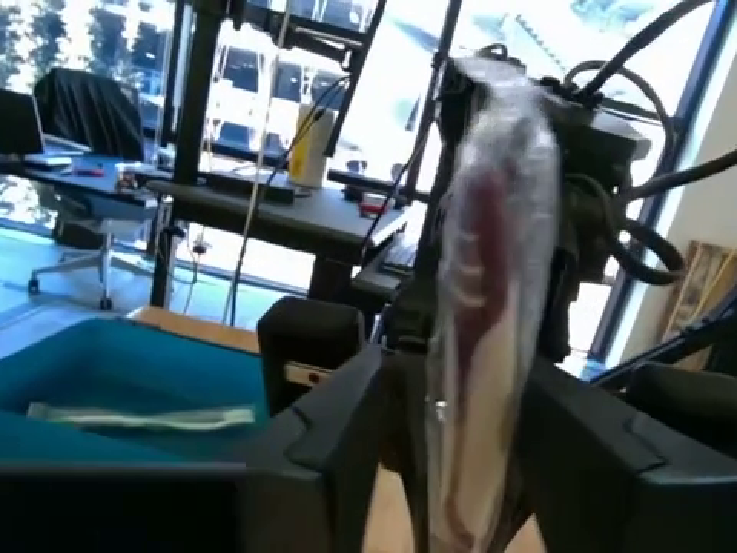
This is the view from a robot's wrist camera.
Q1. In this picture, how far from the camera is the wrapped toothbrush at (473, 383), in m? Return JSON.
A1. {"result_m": 0.09}

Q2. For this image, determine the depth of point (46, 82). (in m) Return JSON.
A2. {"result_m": 2.50}

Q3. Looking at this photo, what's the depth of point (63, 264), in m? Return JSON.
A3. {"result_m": 2.84}

